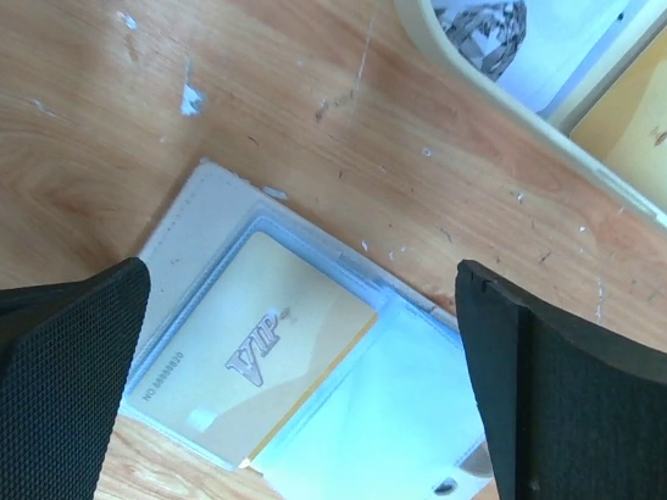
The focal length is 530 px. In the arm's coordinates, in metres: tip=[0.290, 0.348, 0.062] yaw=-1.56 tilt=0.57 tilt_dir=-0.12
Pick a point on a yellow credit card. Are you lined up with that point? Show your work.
Yellow credit card: pixel (278, 322)
Spot straight below the gripper: (296, 228)
Gap right in the picture ≈ -0.007 m
Gap up in the picture ≈ -0.036 m
Picture right, in the arm's axes = (cos(yaw), sin(yaw)) = (cos(-1.56), sin(-1.56)) = (0.011, -1.000)
Picture up, in the arm's axes = (-sin(yaw), cos(yaw)) = (1.000, 0.011)
Move = gap right * picture right + gap up * picture up = -0.007 * (0.011, -1.000) + (-0.036) * (1.000, 0.011) = (-0.036, 0.007) m
Goal = tip + move = (0.290, 0.348) + (-0.036, 0.007) = (0.254, 0.355) m
Length of the move = sqrt((-0.036)^2 + 0.007^2) = 0.037 m
Lined up (within 0.02 m)? 0.037 >= 0.02, so no
